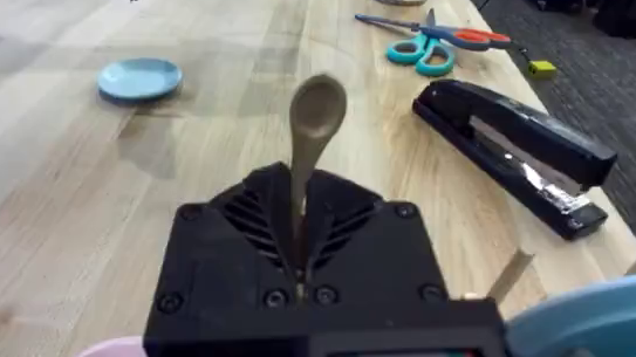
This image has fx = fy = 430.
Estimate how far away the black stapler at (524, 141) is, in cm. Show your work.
Real size ≈ 6.3 cm
Edges: (494, 178), (547, 115)
Size in the image = √((547 - 494)² + (178 - 115)²) = 82 px
Depth = focal length × real size / size in the image = 430 × 6.3 / 82 = 33.0 cm
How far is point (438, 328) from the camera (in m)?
0.10
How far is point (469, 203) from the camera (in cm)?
33.0
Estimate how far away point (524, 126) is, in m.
0.33
